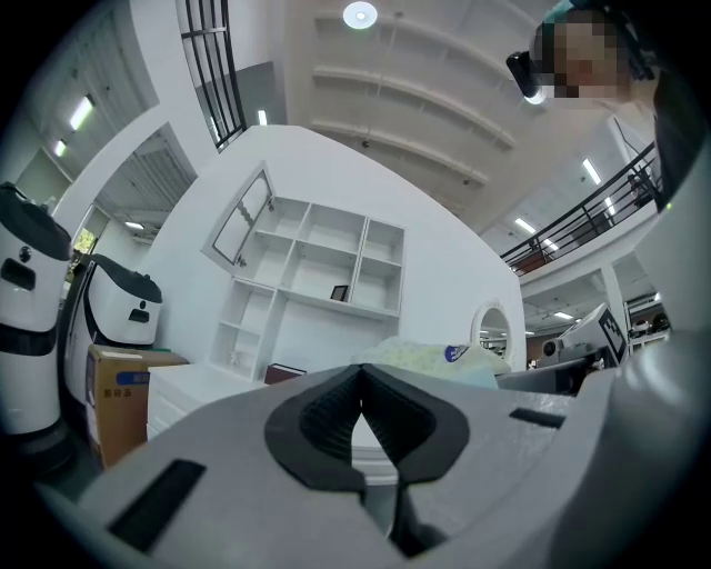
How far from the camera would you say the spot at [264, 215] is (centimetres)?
100.0 centimetres
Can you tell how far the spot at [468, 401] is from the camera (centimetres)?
5.1 centimetres
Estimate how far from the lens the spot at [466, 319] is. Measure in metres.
1.259 metres
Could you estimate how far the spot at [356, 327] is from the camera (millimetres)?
1102 millimetres
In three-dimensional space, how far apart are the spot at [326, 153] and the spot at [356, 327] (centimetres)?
188.7 centimetres
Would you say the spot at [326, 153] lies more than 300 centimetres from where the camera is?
no
